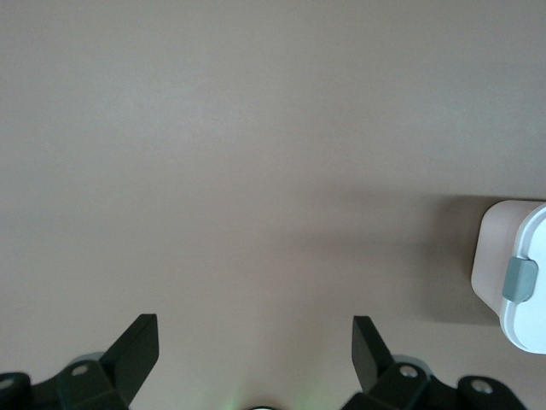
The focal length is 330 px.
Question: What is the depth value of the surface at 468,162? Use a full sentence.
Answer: Looking through the camera, the surface at 468,162 is about 595 millimetres away.

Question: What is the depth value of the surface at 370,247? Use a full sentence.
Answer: Looking through the camera, the surface at 370,247 is about 626 millimetres away.

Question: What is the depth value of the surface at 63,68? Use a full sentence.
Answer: Looking through the camera, the surface at 63,68 is about 574 millimetres away.

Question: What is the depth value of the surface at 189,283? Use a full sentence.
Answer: Looking through the camera, the surface at 189,283 is about 645 millimetres away.

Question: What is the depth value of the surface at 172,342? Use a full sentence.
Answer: Looking through the camera, the surface at 172,342 is about 668 millimetres away.

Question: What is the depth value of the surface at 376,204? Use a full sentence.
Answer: Looking through the camera, the surface at 376,204 is about 611 millimetres away.

